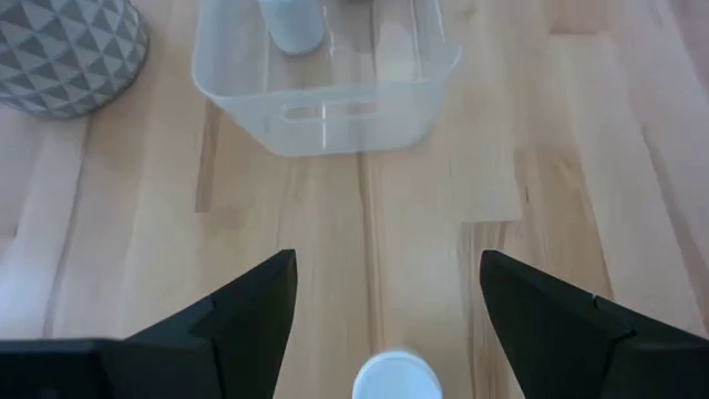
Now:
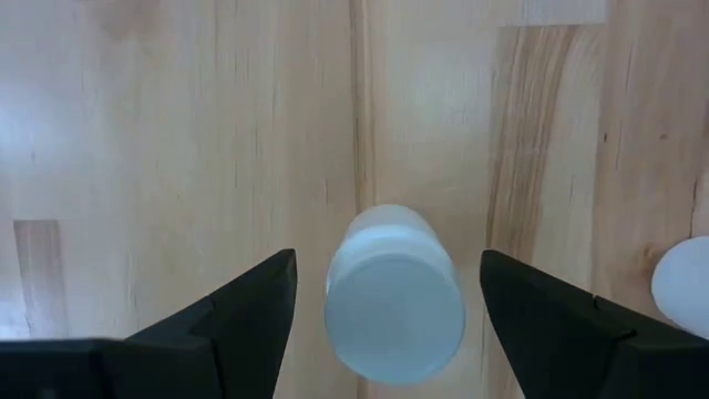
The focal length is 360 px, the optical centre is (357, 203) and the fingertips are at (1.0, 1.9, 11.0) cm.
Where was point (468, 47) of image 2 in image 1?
[439, 235]
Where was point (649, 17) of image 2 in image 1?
[549, 216]
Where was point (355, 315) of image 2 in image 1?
out of view
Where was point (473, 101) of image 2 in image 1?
[446, 270]
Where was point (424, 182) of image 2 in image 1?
[419, 327]
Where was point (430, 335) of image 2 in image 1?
out of view
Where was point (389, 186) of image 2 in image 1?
[394, 332]
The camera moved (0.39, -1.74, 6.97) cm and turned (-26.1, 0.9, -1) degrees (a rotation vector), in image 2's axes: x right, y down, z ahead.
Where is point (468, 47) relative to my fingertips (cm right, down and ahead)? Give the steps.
Match in image 1: (439, 235)
Lens distortion: small
With the camera's turn undone = (439, 235) rotated by (26.1, -0.9, 1) degrees = (439, 66)
Disparity in x = 439 - 468 = -29 px
Pixels from centre = 439 - 357 = 82 px
Depth = (focal length × move right - pixels from centre × move ahead) / disparity = (360 × 0.39 - 82 × 6.97) / (-29) = (140.4 - 571.54) / (-29) = -431.14 / (-29) = 14.9 cm
Right of the camera = (x - centre x) × depth / focal length = (468 - 357) × 14.9 / 360 = 4.6 cm
Down from the camera = (y - centre y) × depth / focal length = (47 - 203) × 14.9 / 360 = -6.5 cm
From the fingertips = (right, down, depth) - fingertips = (4.6, -6.5, 14.9) - (1.0, 1.9, 11.0) = (3.6, -8.4, 3.9) cm
Would closing now pinch that exact spot? no
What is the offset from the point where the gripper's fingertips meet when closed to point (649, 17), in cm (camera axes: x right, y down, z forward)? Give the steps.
Match in image 1: (549, 216)
Lens distortion: small
With the camera's turn undone = (549, 216) rotated by (26.1, -0.9, 1) degrees = (560, 47)
Disparity in x = 560 - 649 = -89 px
Pixels from centre = 560 - 357 = 203 px
Depth = (focal length × move right - pixels from centre × move ahead) / disparity = (360 × 0.39 - 203 × 6.97) / (-89) = (140.4 - 1414.91) / (-89) = -1274.51 / (-89) = 14.3 cm
Right of the camera ≈ 11.8 cm
Down from the camera ≈ -7.5 cm
From the fingertips = (right, down, depth) - fingertips = (11.8, -7.5, 14.3) - (1.0, 1.9, 11.0) = (10.8, -9.4, 3.3) cm
Would closing now pinch that exact spot? no
